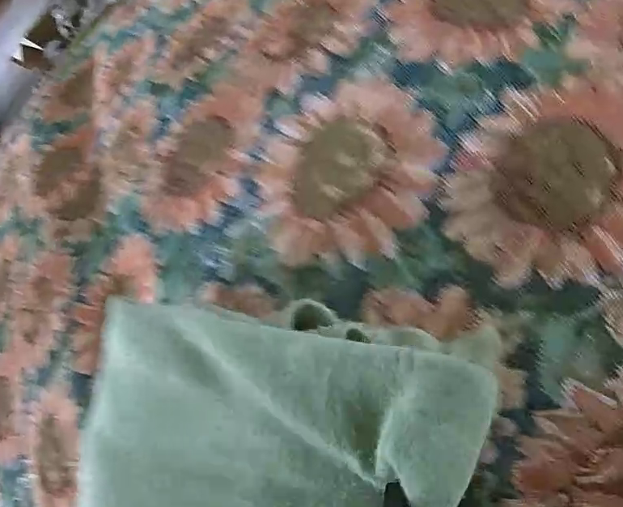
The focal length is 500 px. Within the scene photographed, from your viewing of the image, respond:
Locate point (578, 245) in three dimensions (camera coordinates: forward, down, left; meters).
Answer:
(0.139, -0.005, -0.081)

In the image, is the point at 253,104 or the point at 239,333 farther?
the point at 253,104

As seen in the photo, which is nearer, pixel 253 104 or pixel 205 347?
pixel 205 347

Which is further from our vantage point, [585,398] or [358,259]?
[358,259]

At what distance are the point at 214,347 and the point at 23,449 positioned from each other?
0.721ft

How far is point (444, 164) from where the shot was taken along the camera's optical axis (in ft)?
0.561

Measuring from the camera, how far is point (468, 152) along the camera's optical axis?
16.8 centimetres

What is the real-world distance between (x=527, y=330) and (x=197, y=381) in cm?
10.6

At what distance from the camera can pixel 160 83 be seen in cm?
29.5

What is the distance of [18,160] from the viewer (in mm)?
391

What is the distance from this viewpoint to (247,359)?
0.486 feet

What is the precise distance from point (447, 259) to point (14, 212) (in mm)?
356

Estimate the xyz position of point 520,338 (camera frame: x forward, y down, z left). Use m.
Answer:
(0.138, 0.024, -0.062)

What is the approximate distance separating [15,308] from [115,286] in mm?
126

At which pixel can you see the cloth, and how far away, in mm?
[222, 474], 144 mm

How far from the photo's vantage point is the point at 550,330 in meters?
0.135

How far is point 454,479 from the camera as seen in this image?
4.02 inches

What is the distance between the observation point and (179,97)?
0.907 feet

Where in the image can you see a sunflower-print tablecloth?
[578, 142]
